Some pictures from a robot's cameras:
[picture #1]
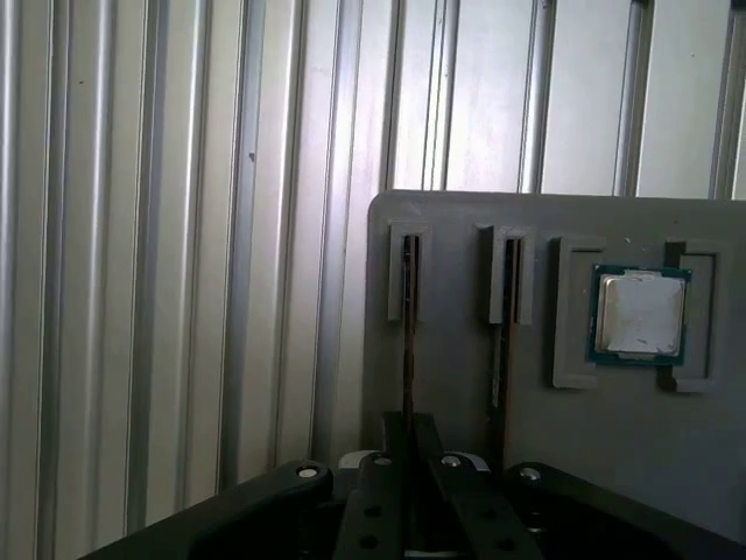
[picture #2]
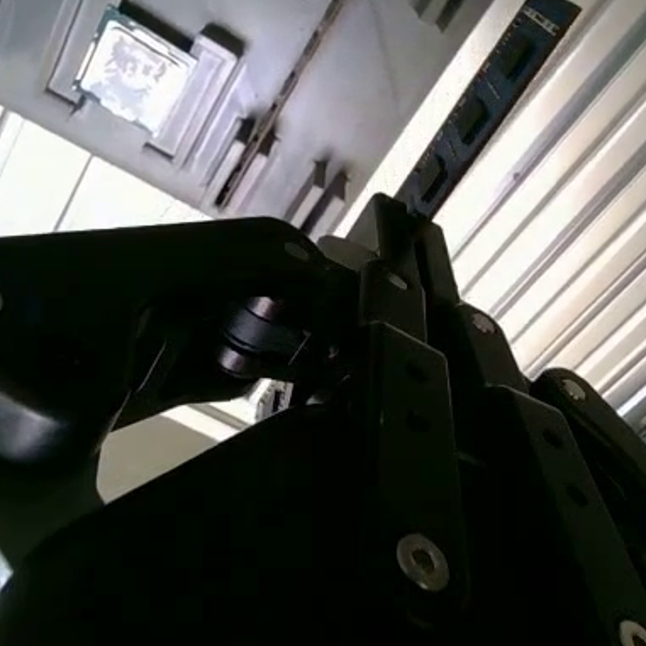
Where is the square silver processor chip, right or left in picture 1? right
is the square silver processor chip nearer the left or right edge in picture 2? left
